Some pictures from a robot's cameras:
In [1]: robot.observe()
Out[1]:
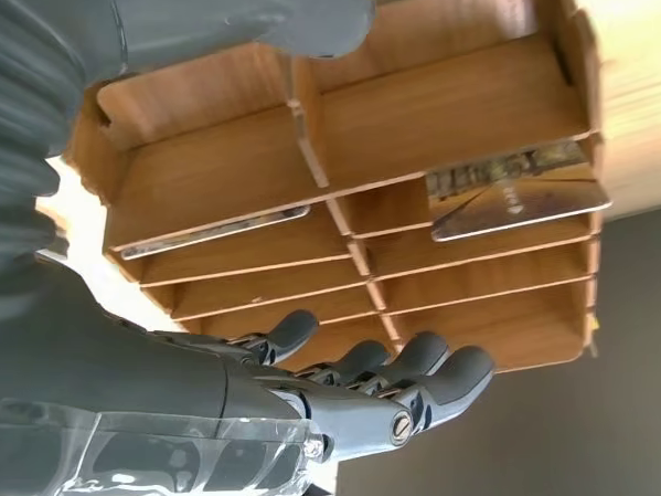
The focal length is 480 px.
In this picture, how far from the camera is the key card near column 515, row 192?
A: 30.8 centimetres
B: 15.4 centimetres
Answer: B: 15.4 centimetres
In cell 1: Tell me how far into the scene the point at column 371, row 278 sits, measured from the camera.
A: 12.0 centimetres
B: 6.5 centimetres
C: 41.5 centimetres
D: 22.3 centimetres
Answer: D: 22.3 centimetres
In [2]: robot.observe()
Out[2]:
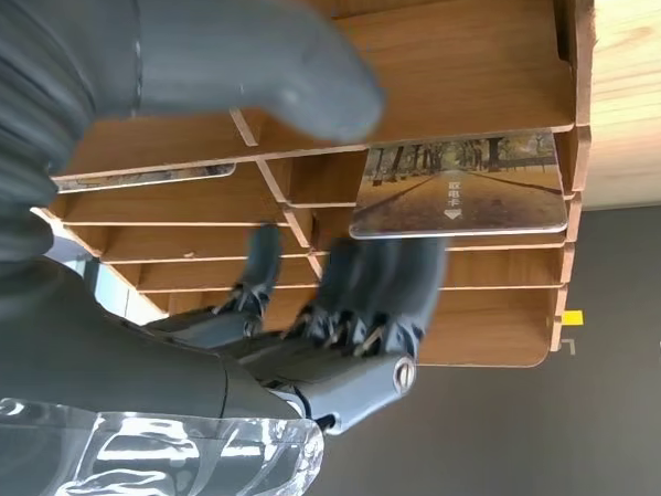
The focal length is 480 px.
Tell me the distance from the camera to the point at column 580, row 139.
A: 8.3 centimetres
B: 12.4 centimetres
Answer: B: 12.4 centimetres
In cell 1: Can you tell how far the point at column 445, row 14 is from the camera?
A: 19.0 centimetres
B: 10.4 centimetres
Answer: A: 19.0 centimetres
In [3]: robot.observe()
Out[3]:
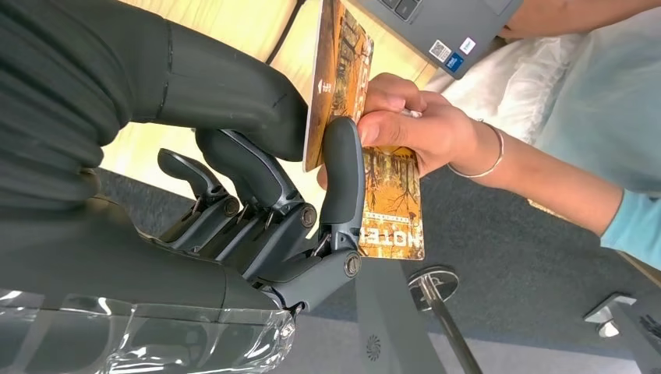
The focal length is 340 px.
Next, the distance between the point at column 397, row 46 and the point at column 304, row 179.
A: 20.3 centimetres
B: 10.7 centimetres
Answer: A: 20.3 centimetres
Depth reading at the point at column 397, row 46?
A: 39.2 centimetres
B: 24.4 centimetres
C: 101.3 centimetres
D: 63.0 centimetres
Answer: A: 39.2 centimetres
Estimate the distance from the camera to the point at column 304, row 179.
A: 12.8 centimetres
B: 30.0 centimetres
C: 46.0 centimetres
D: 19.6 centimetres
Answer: C: 46.0 centimetres
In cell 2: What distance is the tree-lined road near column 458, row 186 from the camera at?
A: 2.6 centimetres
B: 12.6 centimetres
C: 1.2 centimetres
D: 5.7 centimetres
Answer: B: 12.6 centimetres
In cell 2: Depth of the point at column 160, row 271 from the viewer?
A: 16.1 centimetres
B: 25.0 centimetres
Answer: B: 25.0 centimetres
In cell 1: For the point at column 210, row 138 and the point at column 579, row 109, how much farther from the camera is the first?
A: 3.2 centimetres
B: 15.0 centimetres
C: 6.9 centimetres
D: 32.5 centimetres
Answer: C: 6.9 centimetres
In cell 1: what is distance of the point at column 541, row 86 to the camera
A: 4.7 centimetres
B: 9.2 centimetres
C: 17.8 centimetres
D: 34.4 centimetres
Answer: C: 17.8 centimetres
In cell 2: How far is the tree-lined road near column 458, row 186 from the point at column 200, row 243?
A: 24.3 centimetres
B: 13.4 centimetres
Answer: B: 13.4 centimetres
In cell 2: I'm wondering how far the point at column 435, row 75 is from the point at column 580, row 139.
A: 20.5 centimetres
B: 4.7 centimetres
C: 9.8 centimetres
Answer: B: 4.7 centimetres
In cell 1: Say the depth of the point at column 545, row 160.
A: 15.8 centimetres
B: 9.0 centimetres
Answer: A: 15.8 centimetres
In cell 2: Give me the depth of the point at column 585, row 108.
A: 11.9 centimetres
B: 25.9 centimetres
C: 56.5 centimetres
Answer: A: 11.9 centimetres
